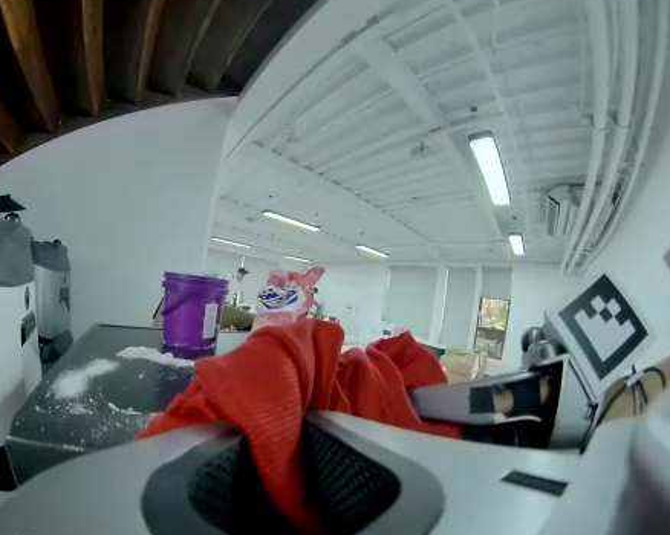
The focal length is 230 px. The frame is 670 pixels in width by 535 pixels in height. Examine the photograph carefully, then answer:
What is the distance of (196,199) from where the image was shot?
136.5cm

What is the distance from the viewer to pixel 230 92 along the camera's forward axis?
1.432m

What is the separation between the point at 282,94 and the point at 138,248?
1398 millimetres

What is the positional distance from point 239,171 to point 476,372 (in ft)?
16.306

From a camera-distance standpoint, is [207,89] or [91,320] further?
[207,89]

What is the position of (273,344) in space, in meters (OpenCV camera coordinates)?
(-0.029, 0.038, 0.104)

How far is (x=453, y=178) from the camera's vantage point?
2.549 metres

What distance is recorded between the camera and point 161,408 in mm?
181

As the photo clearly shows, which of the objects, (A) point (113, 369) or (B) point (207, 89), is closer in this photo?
(A) point (113, 369)

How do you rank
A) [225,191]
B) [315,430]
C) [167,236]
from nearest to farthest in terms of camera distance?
[315,430]
[167,236]
[225,191]

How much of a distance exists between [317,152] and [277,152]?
0.452m

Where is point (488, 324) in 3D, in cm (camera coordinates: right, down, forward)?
(346.9, 116.6, 479.8)

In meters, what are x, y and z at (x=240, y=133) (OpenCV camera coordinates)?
(-0.766, -1.206, 1.798)

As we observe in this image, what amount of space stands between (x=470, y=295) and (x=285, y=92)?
17.583 feet

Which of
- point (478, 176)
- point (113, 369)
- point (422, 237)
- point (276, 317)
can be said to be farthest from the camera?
point (422, 237)

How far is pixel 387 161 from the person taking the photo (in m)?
2.480

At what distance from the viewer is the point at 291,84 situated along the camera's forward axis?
1316 mm

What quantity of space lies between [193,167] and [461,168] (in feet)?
7.321

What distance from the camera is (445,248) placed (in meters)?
4.901

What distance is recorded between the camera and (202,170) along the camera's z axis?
4.556ft

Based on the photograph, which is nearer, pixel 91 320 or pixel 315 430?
pixel 315 430

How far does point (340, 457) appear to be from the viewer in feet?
0.239

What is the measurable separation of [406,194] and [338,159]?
1.103 meters
